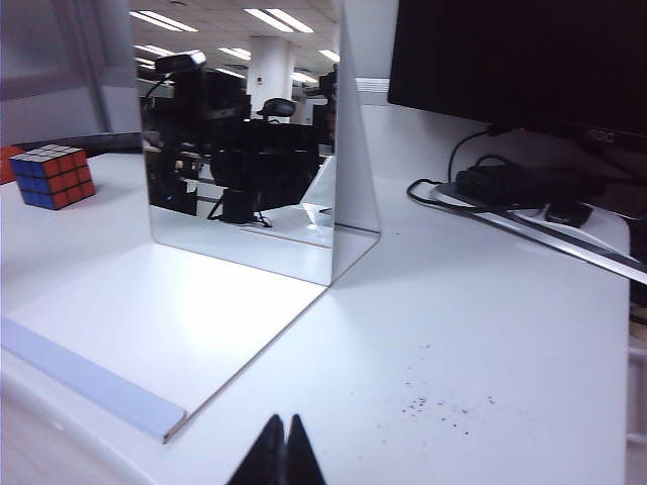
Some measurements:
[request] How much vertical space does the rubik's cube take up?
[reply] 55 mm
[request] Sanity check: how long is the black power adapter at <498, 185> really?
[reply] 167 mm
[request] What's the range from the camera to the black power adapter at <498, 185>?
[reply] 459 mm
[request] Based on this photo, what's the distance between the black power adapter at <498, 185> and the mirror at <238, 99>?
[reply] 267 mm
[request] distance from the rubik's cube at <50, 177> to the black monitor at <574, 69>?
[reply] 546 mm
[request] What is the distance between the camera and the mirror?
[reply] 352 mm
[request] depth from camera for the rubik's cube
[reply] 516 mm
